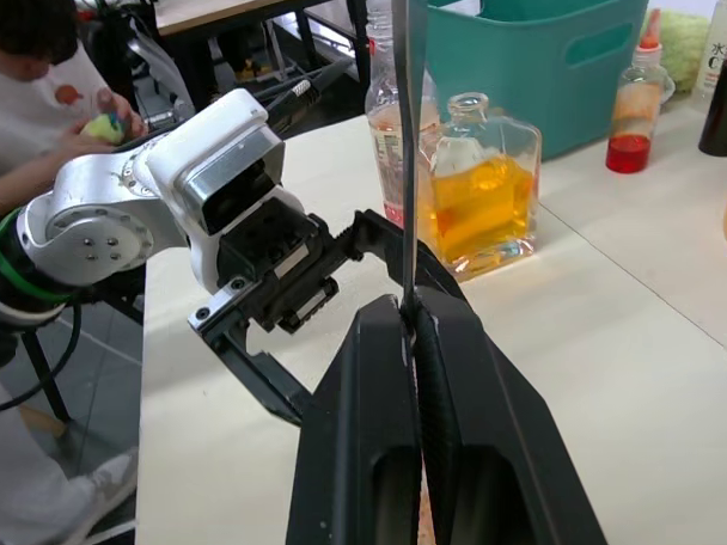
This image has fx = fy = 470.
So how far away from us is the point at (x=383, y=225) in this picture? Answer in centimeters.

about 21.8 centimeters

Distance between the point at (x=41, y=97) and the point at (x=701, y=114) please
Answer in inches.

about 45.1 inches

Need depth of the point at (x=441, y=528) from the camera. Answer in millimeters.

about 65 millimeters

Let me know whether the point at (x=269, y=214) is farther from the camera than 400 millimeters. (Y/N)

N

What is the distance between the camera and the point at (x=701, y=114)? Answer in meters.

about 0.525 meters

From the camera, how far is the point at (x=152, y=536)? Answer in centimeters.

about 27.7 centimeters

